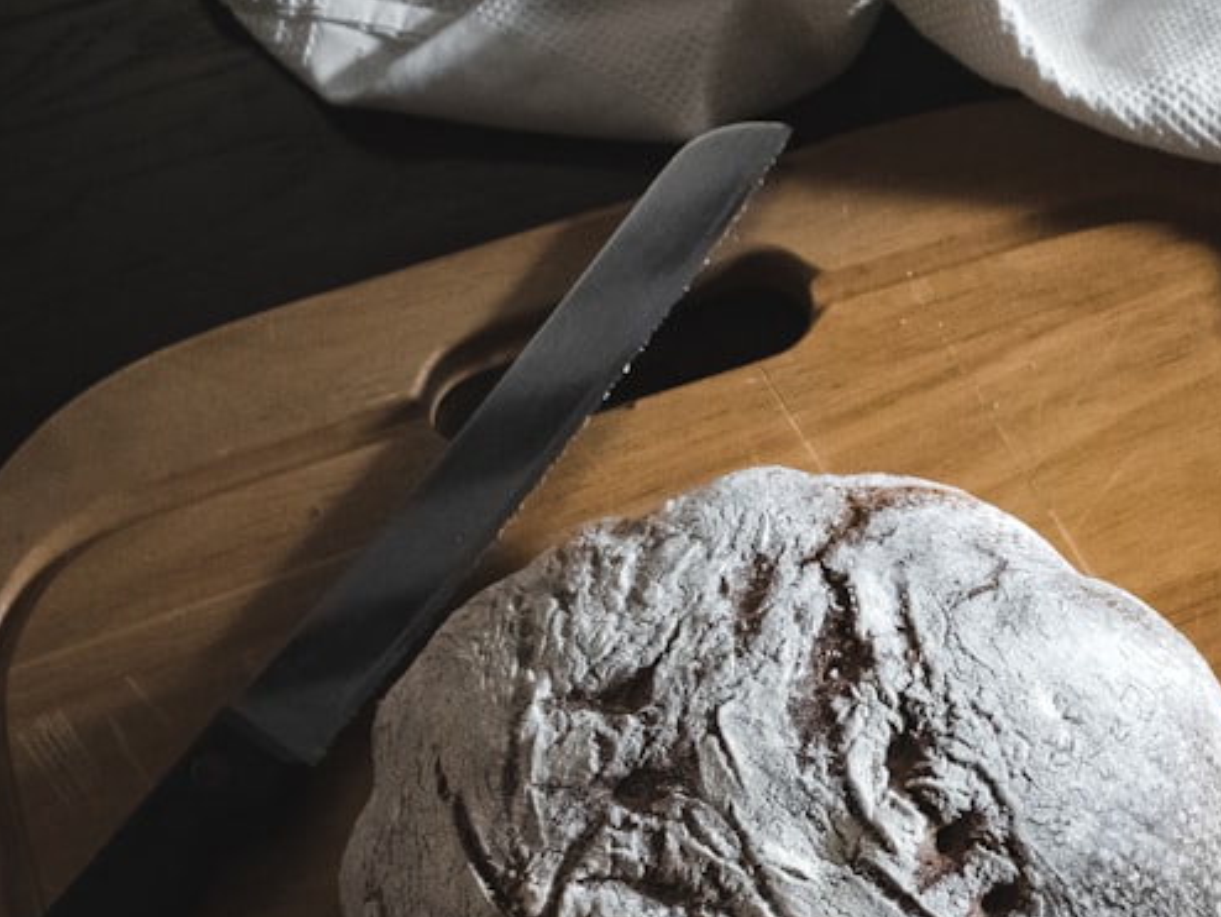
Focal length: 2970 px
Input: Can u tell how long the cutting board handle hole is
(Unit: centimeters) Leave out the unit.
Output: 10.1
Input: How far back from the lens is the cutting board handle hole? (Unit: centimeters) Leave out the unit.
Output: 75.1
